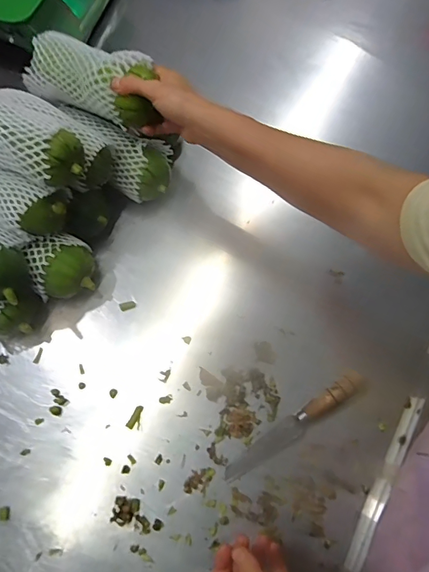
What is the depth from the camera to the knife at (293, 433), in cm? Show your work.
Edges: (225, 476), (362, 377)
True size parallel to the image plane ≈ 20.5 cm
Size in pixels = √((362 − 225)² + (476 − 377)²) = 169 px
Focal length ≈ 430 px
Depth = focal length × true size / size in pixels = 430 × 20.5 / 169 = 52.2 cm
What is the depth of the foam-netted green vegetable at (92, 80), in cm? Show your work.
Edges: (23, 80), (160, 115)
True size parallel to the image plane ≈ 18.2 cm
Size in pixels = √((160 − 23)² + (115 − 80)²) = 141 px
Depth = focal length × true size / size in pixels = 430 × 18.2 / 141 = 55.5 cm
